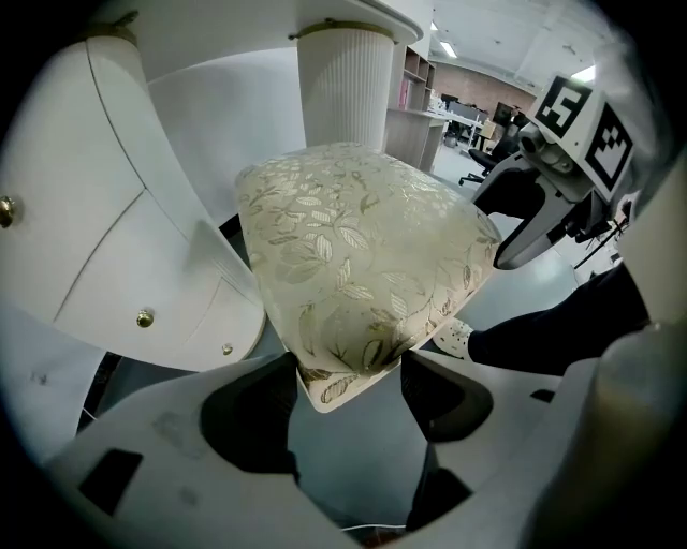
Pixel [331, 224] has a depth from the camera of 109 mm.
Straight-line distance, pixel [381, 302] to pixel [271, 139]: 902 mm.
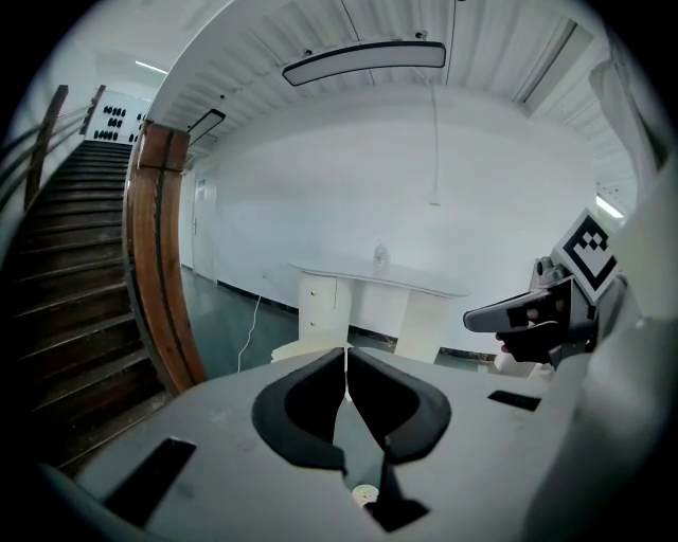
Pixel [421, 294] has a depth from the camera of 831 mm.
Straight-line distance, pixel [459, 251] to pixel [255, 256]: 2021 mm.
